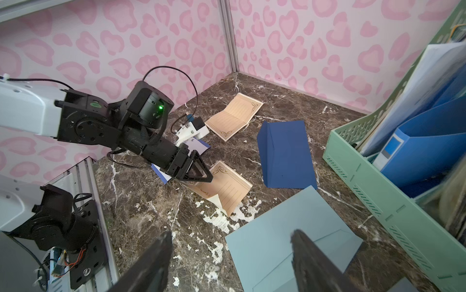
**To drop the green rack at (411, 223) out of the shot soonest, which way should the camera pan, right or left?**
left

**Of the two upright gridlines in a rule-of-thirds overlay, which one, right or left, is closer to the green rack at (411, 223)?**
right

